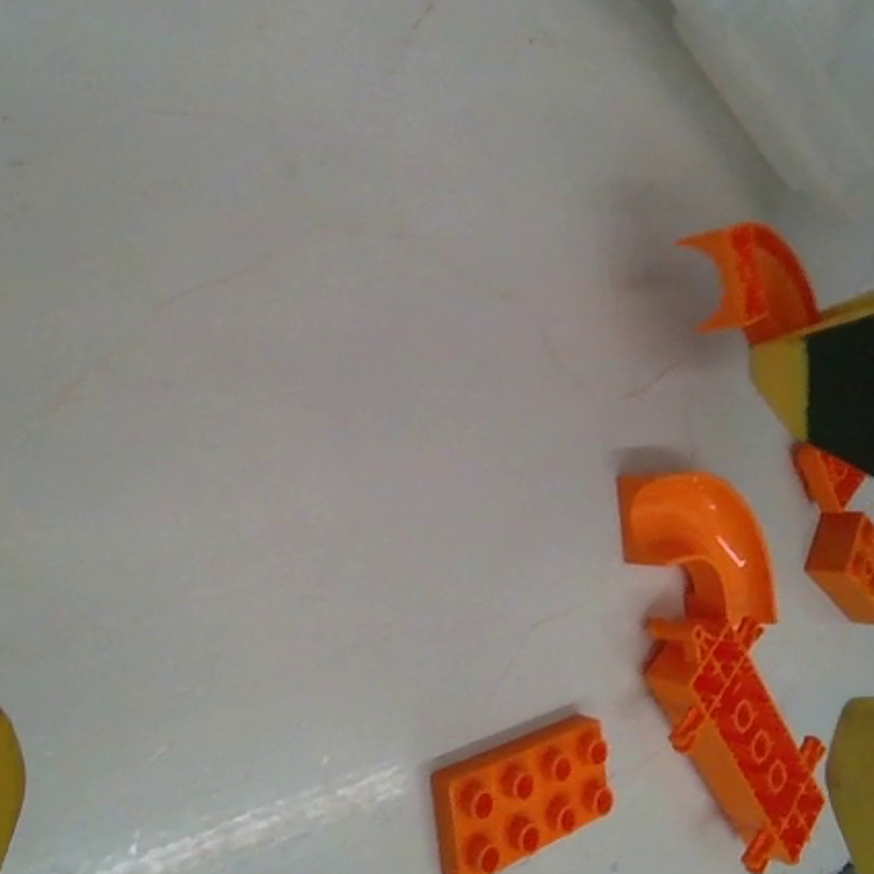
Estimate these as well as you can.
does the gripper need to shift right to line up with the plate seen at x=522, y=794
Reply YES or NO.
YES
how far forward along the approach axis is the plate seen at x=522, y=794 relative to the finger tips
approx. 10.4 cm
